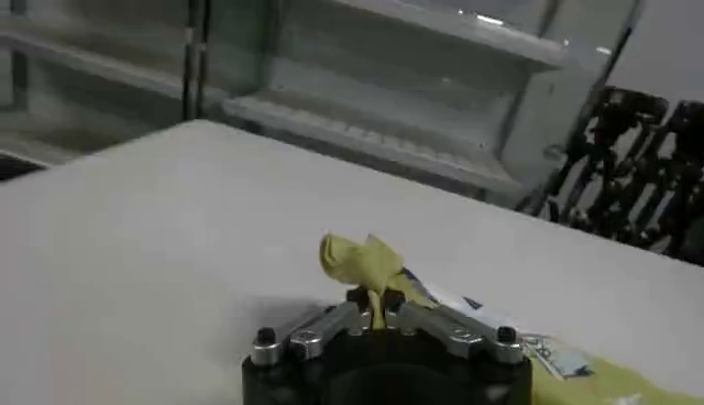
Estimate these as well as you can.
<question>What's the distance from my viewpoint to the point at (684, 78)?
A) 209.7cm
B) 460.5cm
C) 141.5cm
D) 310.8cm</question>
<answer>C</answer>
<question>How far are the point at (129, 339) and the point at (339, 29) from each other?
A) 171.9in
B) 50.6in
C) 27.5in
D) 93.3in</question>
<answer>B</answer>
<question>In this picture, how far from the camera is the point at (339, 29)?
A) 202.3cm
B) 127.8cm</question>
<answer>B</answer>
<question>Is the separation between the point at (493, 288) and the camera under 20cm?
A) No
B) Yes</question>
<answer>A</answer>
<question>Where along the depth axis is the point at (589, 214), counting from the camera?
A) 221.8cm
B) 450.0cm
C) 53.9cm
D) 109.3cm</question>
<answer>D</answer>
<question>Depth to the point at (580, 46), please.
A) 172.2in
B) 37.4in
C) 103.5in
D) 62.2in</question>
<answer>B</answer>
